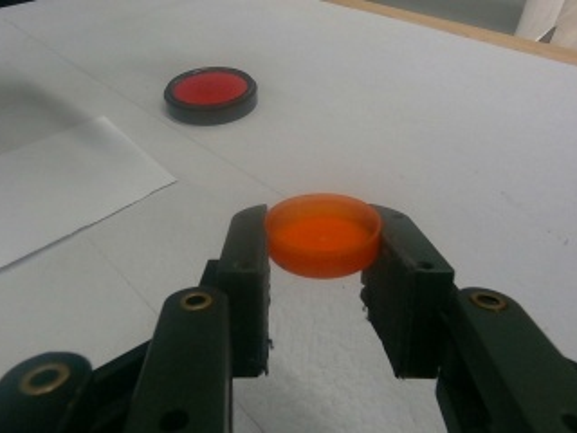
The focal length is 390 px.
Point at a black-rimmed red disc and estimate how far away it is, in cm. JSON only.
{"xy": [210, 94], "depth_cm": 28.4}
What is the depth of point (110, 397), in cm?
6.3
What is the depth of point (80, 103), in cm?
30.3
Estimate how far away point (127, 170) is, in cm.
24.0
